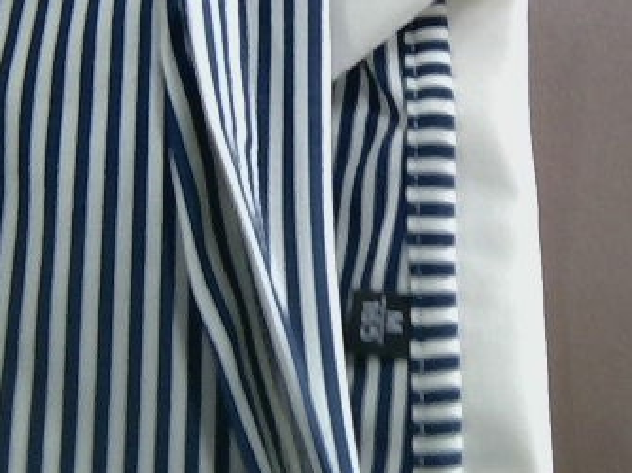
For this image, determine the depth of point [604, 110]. 209 mm
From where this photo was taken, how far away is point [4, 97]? 201 mm
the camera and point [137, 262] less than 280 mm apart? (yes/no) yes
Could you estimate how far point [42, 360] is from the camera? 191 mm
